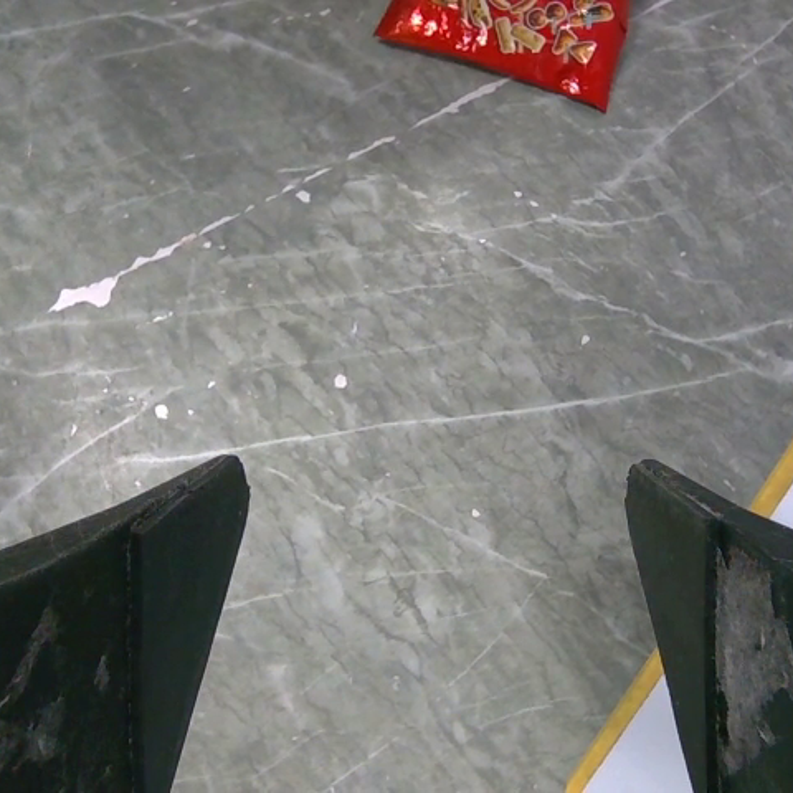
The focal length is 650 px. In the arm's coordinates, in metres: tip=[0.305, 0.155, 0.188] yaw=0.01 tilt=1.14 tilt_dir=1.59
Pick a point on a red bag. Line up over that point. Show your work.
Red bag: pixel (559, 45)
Where the gripper would land: (459, 518)
Gap right in the picture ≈ 0.056 m
Gap up in the picture ≈ 0.263 m
Picture right, in the arm's axes = (cos(yaw), sin(yaw)) = (cos(0.01), sin(0.01)) = (1.000, 0.010)
Picture up, in the arm's axes = (-sin(yaw), cos(yaw)) = (-0.010, 1.000)
Move = gap right * picture right + gap up * picture up = 0.056 * (1.000, 0.010) + 0.263 * (-0.010, 1.000) = (0.053, 0.264) m
Goal = tip + move = (0.305, 0.155) + (0.053, 0.264) = (0.358, 0.419) m
Distance to move = sqrt(0.053^2 + 0.264^2) = 0.269 m
Lined up before the move (within 0.02 m)? 0.269 >= 0.02, so no
